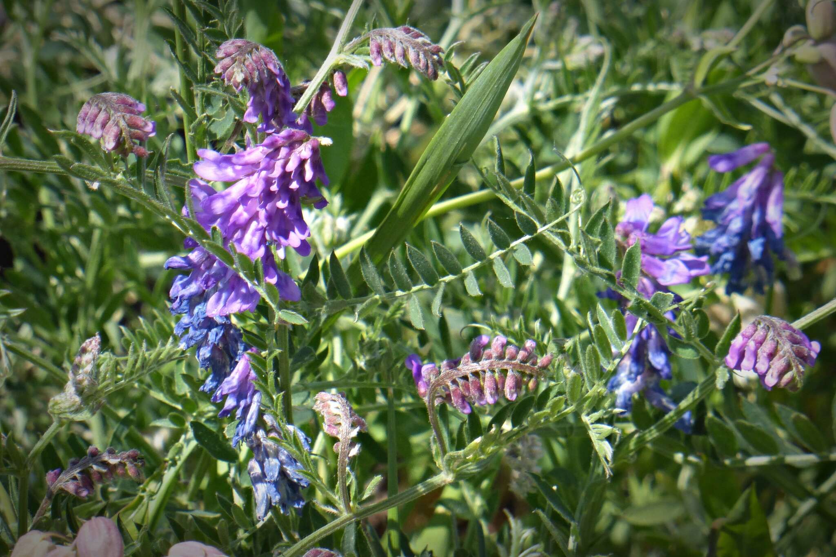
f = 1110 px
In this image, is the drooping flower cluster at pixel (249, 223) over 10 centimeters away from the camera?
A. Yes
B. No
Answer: A.
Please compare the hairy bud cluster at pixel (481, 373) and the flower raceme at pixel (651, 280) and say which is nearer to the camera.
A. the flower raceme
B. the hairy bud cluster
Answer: B.
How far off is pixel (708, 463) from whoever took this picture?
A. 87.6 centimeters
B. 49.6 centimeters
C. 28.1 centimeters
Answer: C.
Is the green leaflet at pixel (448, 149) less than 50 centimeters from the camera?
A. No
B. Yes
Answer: B.
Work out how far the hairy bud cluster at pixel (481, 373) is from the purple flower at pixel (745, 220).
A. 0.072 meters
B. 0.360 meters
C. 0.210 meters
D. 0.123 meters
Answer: D.
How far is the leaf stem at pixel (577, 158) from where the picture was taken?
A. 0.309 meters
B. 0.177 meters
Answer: A.
